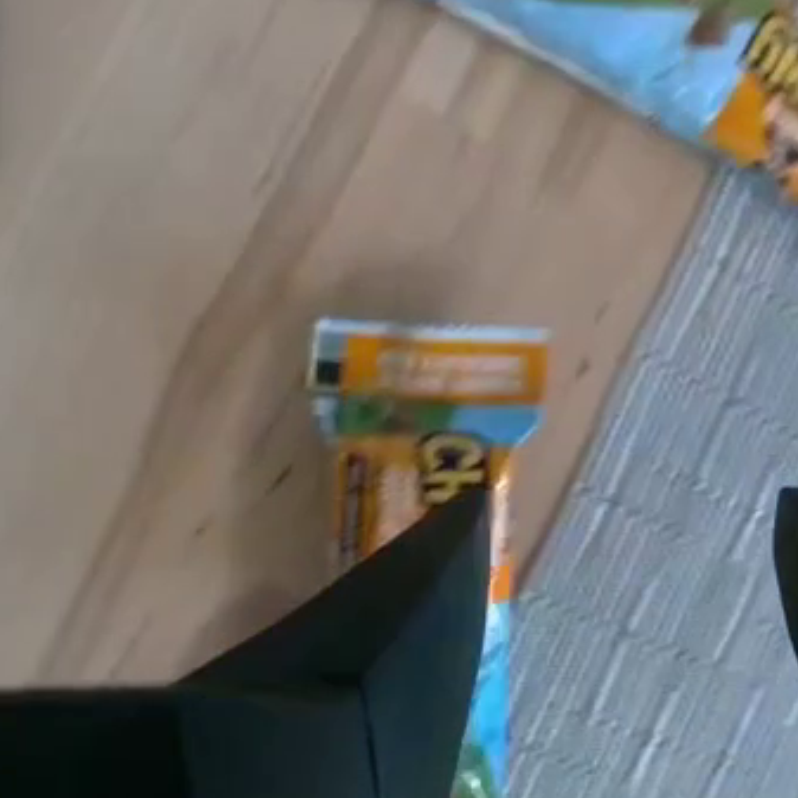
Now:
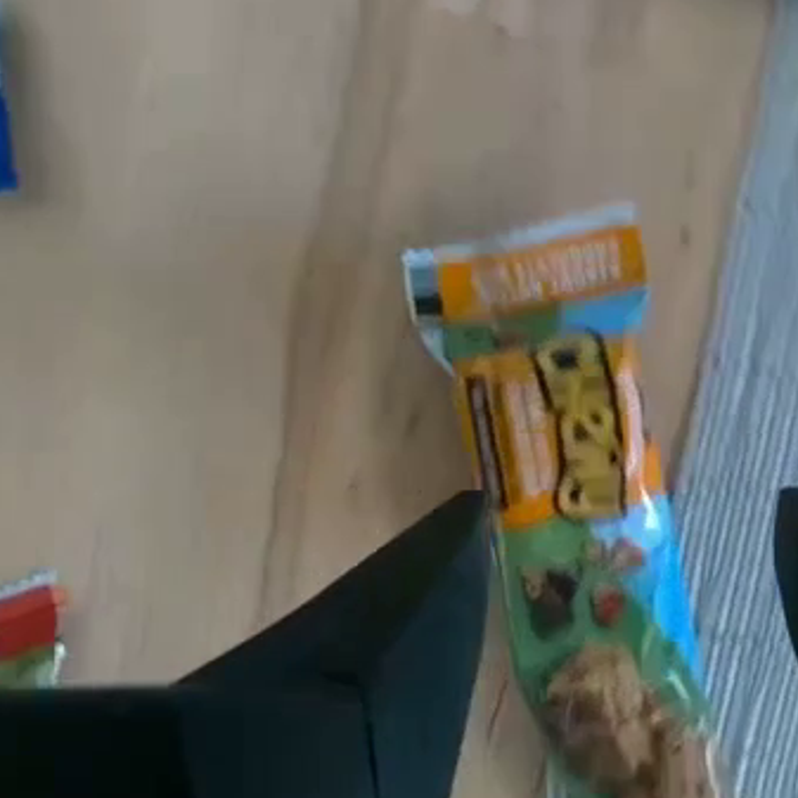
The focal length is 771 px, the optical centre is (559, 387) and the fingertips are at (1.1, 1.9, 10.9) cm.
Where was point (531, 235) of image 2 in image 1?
[445, 332]
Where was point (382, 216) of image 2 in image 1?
[303, 277]
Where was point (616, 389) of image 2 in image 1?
[489, 498]
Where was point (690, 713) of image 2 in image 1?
out of view
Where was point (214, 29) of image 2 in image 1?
[185, 55]
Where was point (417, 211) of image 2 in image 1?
[340, 281]
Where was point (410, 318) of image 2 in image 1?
[307, 381]
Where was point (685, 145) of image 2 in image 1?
[604, 285]
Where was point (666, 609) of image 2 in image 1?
[485, 713]
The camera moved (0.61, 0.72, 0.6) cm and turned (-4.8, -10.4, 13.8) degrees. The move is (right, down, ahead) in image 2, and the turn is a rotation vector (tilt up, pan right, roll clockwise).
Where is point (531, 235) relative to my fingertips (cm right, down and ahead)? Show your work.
Same point in image 1: (445, 332)
Lens distortion: small
Corrected for the turn = (445, 332) rotated by (4.8, 10.4, -13.8) degrees = (567, 280)
Disparity in y = 280 - 235 = 45 px
Pixels from centre = 280 - 387 = -107 px
Depth = (focal length * move down - pixels from centre * move ahead) / disparity = (771 * 0.72 - (-107) * 0.6) / 45 = (555.12 - (-64.2)) / 45 = 619.32 / 45 = 13.8 cm
Right of the camera = (x - centre x) * depth / focal length = (531 - 559) * 13.8 / 771 = -0.5 cm
Down from the camera = (y - centre y) * depth / focal length = (235 - 387) * 13.8 / 771 = -2.7 cm
Offset = (right, down, depth) - fingertips = (-0.5, -2.7, 13.8) - (1.1, 1.9, 10.9) = (-1.6, -4.6, 2.9) cm
Between the fingers? no
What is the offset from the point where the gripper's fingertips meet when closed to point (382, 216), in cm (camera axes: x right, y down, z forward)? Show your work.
Same point in image 1: (303, 277)
Lens distortion: small
Corrected for the turn = (303, 277) rotated by (4.8, 10.4, -13.8) degrees = (422, 263)
Disparity in y = 263 - 216 = 47 px
Pixels from centre = 263 - 387 = -124 px
Depth = (focal length * move down - pixels from centre * move ahead) / disparity = (771 * 0.72 - (-124) * 0.6) / 47 = (555.12 - (-74.4)) / 47 = 629.52 / 47 = 13.4 cm
Right of the camera = (x - centre x) * depth / focal length = (382 - 559) * 13.4 / 771 = -3.1 cm
Down from the camera = (y - centre y) * depth / focal length = (216 - 387) * 13.4 / 771 = -3.0 cm
Offset = (right, down, depth) - fingertips = (-3.1, -3.0, 13.4) - (1.1, 1.9, 10.9) = (-4.2, -4.9, 2.5) cm
Between the fingers? no
